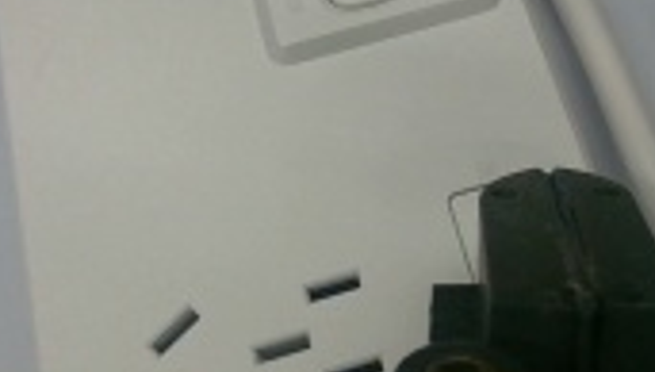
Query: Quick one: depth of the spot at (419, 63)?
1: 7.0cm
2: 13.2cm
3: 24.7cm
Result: 2
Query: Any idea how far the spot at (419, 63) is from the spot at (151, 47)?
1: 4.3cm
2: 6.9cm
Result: 1
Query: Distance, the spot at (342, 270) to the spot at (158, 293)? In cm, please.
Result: 2.7cm
